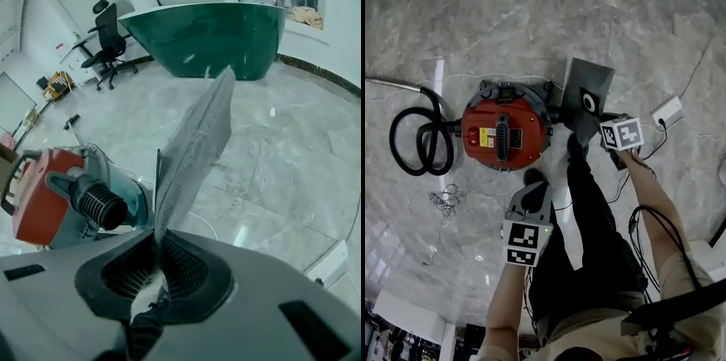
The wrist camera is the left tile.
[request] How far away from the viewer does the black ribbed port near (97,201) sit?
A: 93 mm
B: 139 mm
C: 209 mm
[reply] B
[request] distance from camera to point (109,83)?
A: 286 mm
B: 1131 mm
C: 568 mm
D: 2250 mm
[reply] B
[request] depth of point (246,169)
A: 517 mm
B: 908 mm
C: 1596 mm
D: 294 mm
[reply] A
